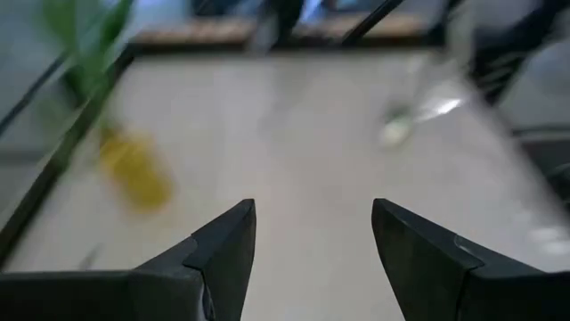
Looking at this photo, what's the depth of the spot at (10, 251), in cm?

36.2cm.

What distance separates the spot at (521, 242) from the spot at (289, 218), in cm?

30.4cm.

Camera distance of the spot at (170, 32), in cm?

70.8cm.

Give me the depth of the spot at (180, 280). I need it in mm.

50mm.

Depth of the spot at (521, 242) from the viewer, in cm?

37.1cm.

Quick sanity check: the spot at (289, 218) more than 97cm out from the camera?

No.

